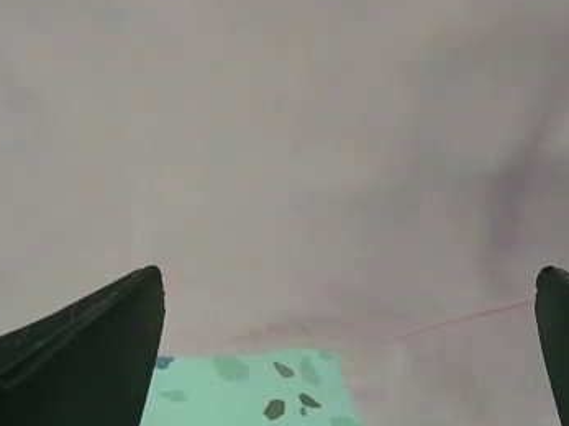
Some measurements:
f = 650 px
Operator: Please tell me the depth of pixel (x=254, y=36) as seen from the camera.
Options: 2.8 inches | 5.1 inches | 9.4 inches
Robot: 9.4 inches
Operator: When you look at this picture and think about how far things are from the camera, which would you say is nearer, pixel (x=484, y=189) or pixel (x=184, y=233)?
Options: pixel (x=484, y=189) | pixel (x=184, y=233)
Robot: pixel (x=484, y=189)
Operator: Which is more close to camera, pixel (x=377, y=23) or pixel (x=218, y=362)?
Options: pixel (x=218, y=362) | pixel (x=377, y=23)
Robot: pixel (x=377, y=23)
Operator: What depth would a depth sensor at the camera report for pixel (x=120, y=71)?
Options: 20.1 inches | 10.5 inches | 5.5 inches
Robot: 10.5 inches
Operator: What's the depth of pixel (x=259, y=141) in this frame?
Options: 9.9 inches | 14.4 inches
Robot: 9.9 inches
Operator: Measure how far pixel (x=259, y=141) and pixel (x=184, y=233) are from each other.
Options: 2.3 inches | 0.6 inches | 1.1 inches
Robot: 2.3 inches
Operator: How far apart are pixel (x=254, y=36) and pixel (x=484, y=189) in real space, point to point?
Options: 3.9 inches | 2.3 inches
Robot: 3.9 inches
